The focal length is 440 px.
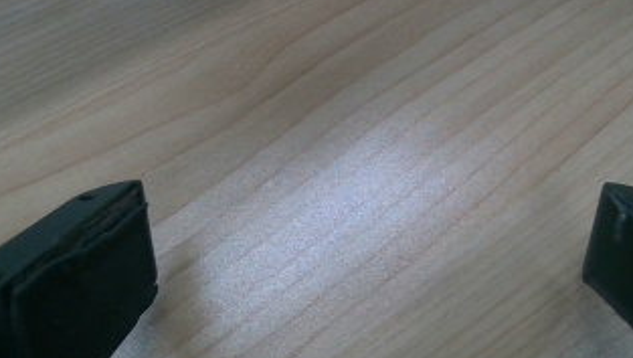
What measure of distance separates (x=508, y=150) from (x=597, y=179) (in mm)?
25

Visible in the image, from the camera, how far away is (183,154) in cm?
12.0

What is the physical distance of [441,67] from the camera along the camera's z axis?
13.0 centimetres

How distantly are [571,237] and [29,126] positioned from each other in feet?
0.482

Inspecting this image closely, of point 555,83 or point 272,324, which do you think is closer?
point 272,324

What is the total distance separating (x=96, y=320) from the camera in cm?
7.1

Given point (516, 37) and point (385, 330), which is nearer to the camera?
point (385, 330)

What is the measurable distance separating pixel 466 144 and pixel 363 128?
29mm

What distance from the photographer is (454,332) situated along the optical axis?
98mm

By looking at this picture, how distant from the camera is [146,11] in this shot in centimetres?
14.2

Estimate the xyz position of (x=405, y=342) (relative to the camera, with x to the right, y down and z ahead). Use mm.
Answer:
(20, 37, 97)

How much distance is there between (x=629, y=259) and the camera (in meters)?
0.073

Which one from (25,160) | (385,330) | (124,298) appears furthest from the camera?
(25,160)

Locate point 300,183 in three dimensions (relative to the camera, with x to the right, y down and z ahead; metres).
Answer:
(-0.004, 0.001, 0.115)

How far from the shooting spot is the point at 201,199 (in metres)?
0.114

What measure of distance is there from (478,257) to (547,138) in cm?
4.2

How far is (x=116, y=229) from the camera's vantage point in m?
0.076

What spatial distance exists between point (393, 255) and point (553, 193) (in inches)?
1.84

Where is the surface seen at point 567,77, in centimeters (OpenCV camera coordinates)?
(7.5, -3.0, 12.8)

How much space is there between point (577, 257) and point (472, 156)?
37 millimetres

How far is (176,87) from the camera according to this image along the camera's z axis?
5.08 inches

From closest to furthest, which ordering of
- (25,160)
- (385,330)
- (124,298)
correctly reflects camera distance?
(124,298), (385,330), (25,160)
